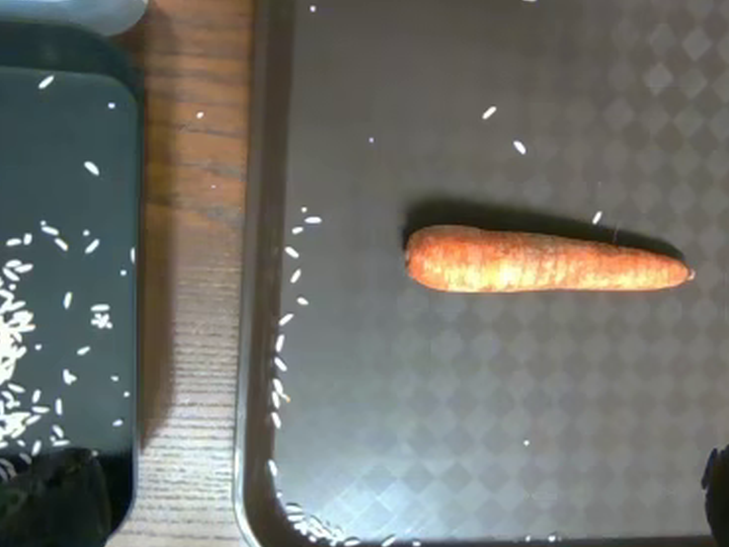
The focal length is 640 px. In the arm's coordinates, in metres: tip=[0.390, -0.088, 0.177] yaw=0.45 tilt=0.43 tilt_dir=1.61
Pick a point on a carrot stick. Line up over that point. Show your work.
Carrot stick: at (465, 259)
Where the gripper would land: (320, 305)
Gap right in the image ≈ 0.057 m
Gap up in the image ≈ 0.020 m
Image right, in the arm's axes = (cos(yaw), sin(yaw)) = (cos(0.45), sin(0.45)) = (0.900, 0.435)
Image up, in the arm's axes = (-sin(yaw), cos(yaw)) = (-0.435, 0.900)
Move = gap right · image right + gap up · image up = 0.057 · (0.900, 0.435) + 0.020 · (-0.435, 0.900) = (0.043, 0.043) m
Goal = tip + move = (0.390, -0.088) + (0.043, 0.043) = (0.433, -0.045) m
Length of the move = √(0.043² + 0.043²) = 0.061 m
Lined up before the move (within 0.02 m)? 0.061 ≥ 0.02, so no
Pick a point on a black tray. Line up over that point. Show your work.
Black tray: at (26, 133)
Where the gripper would land: (320, 305)
Gap right in the image ≈ -0.114 m
Gap up in the image ≈ 0.068 m
Image right, in the arm's axes = (cos(yaw), sin(yaw)) = (cos(0.45), sin(0.45)) = (0.900, 0.435)
Image up, in the arm's axes = (-sin(yaw), cos(yaw)) = (-0.435, 0.900)
Move = gap right · image right + gap up · image up = -0.114 · (0.900, 0.435) + 0.068 · (-0.435, 0.900) = (-0.132, 0.012) m
Goal = tip + move = (0.390, -0.088) + (-0.132, 0.012) = (0.258, -0.076) m
Length of the move = √((-0.132)² + 0.012²) = 0.133 m
Lined up before the move (within 0.02 m)? 0.133 ≥ 0.02, so no
